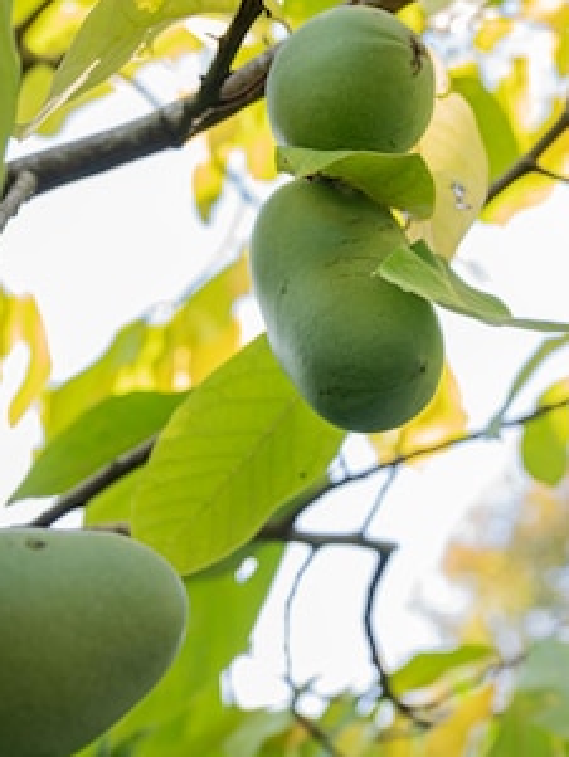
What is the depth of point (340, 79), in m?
0.59
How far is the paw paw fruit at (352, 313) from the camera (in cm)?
54.3
